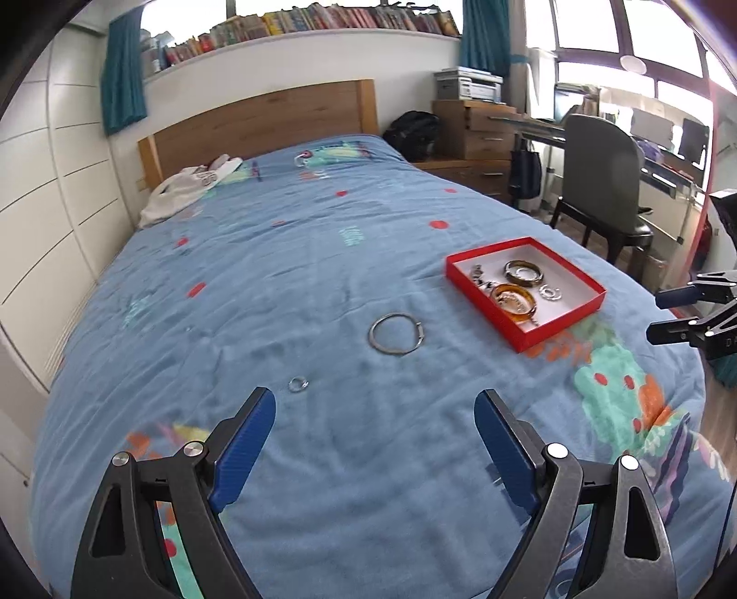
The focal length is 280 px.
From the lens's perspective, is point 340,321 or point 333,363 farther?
point 340,321

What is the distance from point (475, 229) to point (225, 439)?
2.048 ft

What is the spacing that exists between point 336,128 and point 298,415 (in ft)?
5.831

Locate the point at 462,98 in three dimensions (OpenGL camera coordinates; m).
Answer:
(0.576, 1.403, -1.391)

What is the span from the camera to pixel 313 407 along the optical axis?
0.986 feet

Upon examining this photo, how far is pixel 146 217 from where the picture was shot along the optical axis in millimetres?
1003

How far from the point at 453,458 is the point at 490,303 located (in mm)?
211

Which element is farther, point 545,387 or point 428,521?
point 545,387

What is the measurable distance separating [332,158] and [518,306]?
120.5 cm

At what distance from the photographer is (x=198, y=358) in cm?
35.5

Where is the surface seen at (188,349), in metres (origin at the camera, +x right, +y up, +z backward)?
(-0.288, -0.054, -0.369)

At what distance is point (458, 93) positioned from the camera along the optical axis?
137.5 cm

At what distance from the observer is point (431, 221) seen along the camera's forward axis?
640mm

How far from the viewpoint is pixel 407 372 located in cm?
32.2

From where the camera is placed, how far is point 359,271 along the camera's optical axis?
1.590 feet

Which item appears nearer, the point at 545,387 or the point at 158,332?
the point at 545,387

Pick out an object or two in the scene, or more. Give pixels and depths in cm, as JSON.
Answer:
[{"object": "dark chair", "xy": [599, 184], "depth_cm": 78.7}, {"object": "shallow square red box", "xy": [560, 325], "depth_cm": 33.1}, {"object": "wooden headboard", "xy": [263, 119], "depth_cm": 132.1}, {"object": "blue bedspread", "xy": [285, 285], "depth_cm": 46.9}]

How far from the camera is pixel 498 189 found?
5.826 ft
